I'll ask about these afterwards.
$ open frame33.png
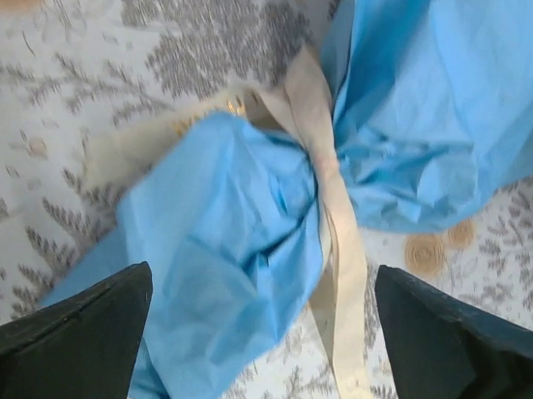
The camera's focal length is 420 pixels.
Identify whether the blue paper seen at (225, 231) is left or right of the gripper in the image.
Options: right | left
left
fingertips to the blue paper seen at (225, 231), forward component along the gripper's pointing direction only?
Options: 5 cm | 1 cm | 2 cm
5 cm
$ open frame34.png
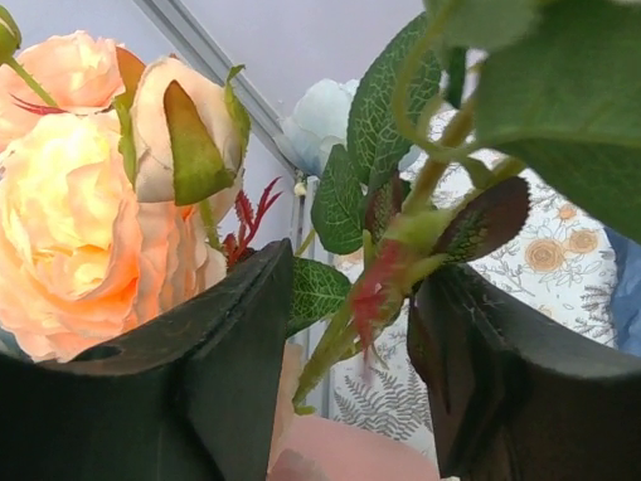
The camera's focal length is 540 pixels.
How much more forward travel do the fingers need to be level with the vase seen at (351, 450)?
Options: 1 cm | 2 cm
2 cm
